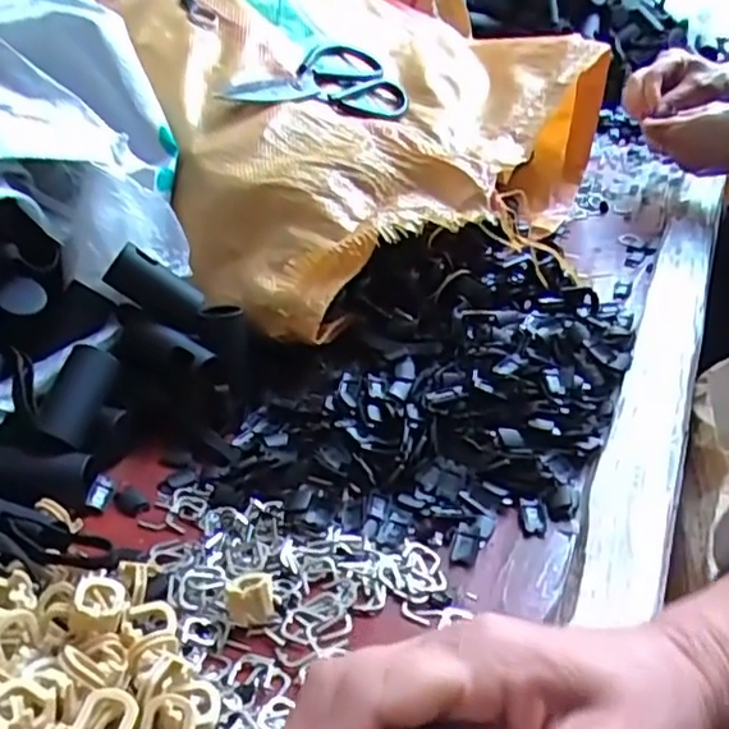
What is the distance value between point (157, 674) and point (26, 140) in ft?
1.010

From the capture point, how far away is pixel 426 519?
16.41 inches

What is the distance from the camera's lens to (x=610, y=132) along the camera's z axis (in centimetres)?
100.1

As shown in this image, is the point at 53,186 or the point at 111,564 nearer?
the point at 111,564

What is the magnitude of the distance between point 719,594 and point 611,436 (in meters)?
0.208

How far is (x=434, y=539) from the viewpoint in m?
0.403

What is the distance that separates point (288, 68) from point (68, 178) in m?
0.256

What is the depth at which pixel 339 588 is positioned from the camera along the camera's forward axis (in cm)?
37.7

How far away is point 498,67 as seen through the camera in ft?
2.573

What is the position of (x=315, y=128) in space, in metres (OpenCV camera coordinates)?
(-0.040, -0.190, 0.605)

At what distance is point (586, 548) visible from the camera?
377 millimetres

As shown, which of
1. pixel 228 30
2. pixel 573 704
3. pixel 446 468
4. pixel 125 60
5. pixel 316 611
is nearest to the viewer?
pixel 573 704

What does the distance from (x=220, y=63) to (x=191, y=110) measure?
6.3cm

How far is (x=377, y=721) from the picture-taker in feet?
0.613

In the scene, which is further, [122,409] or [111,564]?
[122,409]

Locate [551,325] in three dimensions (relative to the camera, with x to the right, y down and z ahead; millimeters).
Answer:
(136, -28, 546)

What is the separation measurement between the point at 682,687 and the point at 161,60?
0.600 m

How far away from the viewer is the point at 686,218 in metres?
0.724

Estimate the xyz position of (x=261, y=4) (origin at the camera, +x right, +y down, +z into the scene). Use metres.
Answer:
(-0.097, -0.338, 0.705)

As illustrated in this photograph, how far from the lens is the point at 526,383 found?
49.1 centimetres

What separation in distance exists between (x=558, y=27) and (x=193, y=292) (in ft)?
2.688

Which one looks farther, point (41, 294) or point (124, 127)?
point (124, 127)

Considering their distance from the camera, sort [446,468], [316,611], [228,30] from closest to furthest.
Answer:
1. [316,611]
2. [446,468]
3. [228,30]
